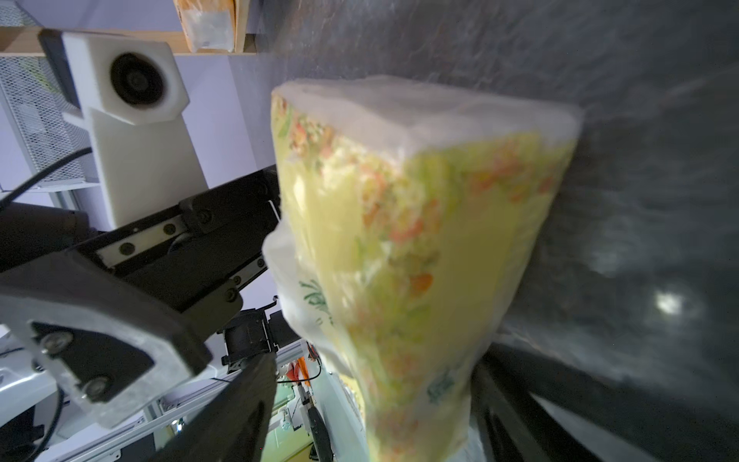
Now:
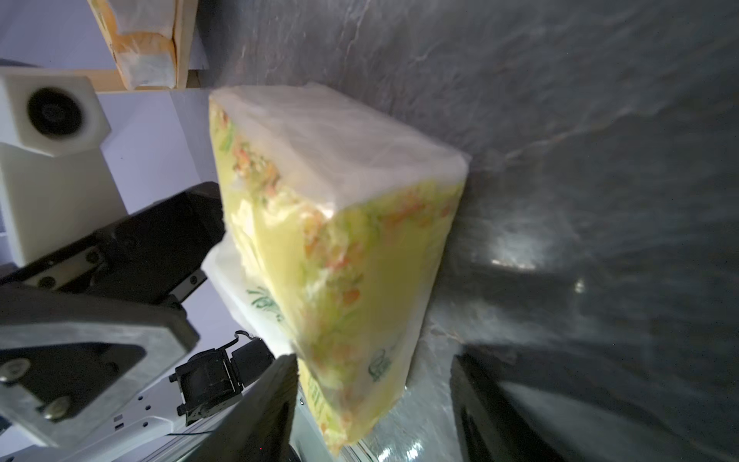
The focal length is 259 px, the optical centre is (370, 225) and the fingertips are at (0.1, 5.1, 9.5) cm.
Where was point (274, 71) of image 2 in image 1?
[331, 19]
